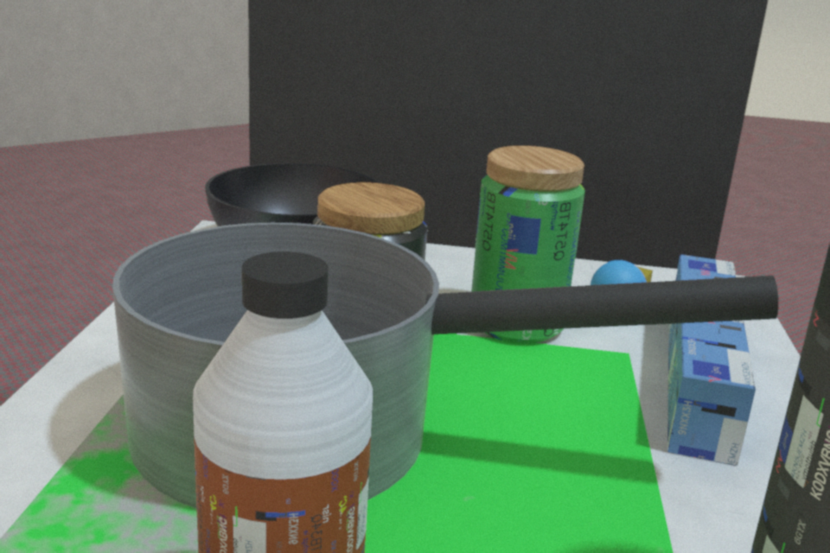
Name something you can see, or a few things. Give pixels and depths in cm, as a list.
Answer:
- jar (527, 225): 59.8 cm

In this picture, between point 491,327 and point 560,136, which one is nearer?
point 491,327

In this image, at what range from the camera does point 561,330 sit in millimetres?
645

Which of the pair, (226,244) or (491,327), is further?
(226,244)

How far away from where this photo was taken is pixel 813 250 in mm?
2824

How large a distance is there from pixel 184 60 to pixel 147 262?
3.34 meters

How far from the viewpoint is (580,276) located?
76.3 cm

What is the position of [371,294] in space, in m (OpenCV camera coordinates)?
(-0.027, 0.011, 0.555)

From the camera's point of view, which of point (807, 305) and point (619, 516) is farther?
point (807, 305)

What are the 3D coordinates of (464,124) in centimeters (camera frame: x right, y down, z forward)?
(5.3, -16.2, 96.0)

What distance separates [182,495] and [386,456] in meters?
0.10

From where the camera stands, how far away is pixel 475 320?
459mm

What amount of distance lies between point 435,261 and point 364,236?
23.4 centimetres

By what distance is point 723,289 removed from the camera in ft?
1.43

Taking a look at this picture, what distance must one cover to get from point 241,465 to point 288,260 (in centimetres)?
7.3

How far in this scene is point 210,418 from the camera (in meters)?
0.31

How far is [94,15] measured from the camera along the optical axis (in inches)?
132.25

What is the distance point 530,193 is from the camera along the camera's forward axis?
23.35 inches
